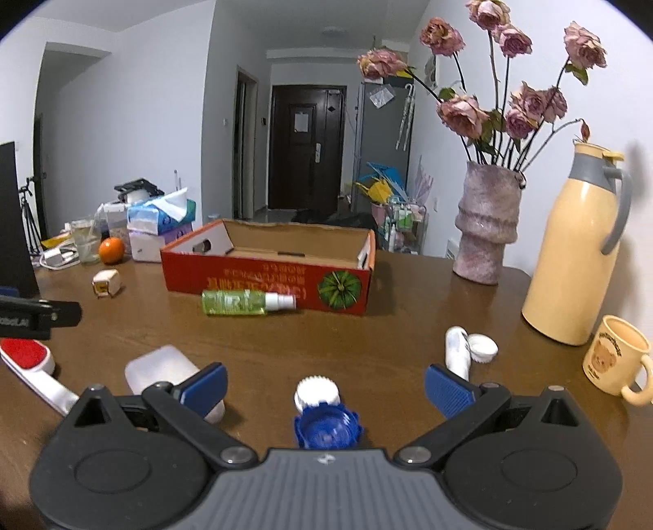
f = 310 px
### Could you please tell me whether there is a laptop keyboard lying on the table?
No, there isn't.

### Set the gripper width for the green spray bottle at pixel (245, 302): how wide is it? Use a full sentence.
The breadth of the green spray bottle at pixel (245, 302) is about 1.4 inches.

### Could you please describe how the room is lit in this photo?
The room is fairly evenly lit, with bright pale walls and a dimmer area near the far door.

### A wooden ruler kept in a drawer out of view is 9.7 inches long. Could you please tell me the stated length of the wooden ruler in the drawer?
The wooden ruler is stated to be 9.7 inches long.

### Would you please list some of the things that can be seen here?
In view are a red cardboard box, an orange fruit, a green bottle, a vase of flowers, a yellow jug, a mug and a blue cap on a wooden table.

